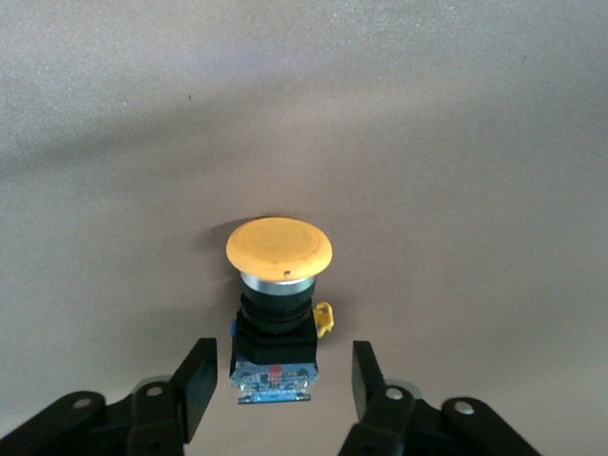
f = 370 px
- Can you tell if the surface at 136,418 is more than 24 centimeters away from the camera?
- no
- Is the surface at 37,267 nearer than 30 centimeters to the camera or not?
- yes
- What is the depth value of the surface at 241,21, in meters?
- 0.118 meters
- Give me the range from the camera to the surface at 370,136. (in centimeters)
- 14.0 centimeters
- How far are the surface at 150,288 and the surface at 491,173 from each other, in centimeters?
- 15.2 centimeters
